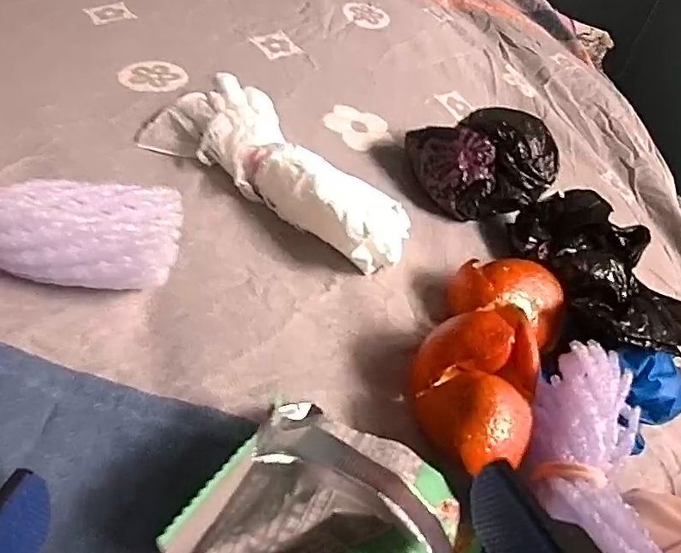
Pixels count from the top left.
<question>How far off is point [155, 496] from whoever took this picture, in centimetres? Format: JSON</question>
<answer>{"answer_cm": 13.4}</answer>
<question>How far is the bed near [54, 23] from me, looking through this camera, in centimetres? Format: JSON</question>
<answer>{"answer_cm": 32.5}</answer>
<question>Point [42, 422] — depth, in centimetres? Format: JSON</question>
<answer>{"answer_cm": 13.6}</answer>
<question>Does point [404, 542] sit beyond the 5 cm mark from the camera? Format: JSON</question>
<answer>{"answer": true}</answer>
